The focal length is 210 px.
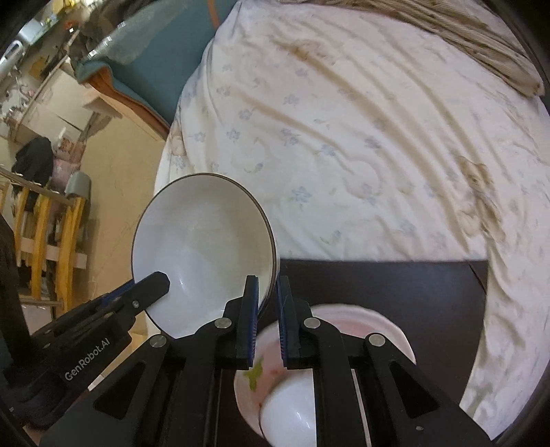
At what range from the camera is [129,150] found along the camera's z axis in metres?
1.05

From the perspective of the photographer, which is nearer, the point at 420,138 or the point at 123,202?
the point at 420,138

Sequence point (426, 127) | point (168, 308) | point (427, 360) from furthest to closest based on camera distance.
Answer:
point (426, 127), point (427, 360), point (168, 308)

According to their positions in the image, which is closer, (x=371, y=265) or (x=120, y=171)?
(x=371, y=265)

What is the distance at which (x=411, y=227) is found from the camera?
0.21 meters

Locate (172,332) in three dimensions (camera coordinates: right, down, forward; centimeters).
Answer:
(-6.2, 6.7, 11.6)

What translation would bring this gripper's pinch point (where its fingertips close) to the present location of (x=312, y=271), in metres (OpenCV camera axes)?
(0.051, 0.011, 0.103)

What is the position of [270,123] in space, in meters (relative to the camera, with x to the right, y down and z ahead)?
(0.004, -0.155, 0.286)

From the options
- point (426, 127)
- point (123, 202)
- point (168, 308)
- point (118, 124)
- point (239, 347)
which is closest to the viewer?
point (239, 347)

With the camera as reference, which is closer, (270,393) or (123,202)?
(270,393)

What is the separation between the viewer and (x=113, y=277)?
0.88 metres

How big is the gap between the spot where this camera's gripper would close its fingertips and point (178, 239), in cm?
7.2

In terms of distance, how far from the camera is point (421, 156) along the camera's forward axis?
0.22 metres

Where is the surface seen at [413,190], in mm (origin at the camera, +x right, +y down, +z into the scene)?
(187, -49, 222)

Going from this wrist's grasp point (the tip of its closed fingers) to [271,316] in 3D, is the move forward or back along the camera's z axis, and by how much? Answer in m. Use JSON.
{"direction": "forward", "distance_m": 0.100}

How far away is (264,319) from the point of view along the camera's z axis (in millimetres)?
231

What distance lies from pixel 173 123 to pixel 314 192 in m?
0.27

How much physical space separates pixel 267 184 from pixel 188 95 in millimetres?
249

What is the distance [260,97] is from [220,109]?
0.07 metres

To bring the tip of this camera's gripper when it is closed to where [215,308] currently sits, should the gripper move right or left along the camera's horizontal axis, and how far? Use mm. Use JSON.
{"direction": "left", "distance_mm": 39}

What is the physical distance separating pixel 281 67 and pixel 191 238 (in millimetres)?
342

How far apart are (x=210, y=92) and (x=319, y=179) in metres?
0.25

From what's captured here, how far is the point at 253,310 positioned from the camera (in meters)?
0.09

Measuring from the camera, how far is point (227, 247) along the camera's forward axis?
14.7 cm

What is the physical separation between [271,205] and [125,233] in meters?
0.97

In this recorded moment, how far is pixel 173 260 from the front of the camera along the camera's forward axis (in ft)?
0.48

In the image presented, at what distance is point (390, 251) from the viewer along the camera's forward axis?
0.22 meters
